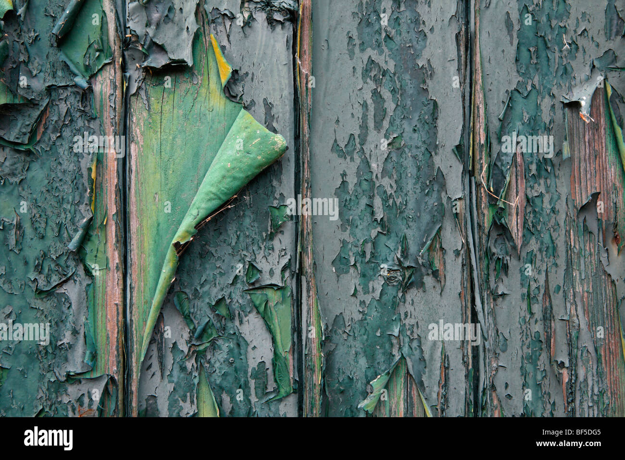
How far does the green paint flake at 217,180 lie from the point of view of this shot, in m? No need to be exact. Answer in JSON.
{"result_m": 0.25}
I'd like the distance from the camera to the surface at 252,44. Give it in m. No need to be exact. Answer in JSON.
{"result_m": 0.25}
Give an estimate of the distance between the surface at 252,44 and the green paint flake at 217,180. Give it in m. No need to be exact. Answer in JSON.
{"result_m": 0.08}
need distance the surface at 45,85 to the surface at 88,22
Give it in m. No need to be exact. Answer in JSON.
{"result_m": 0.04}
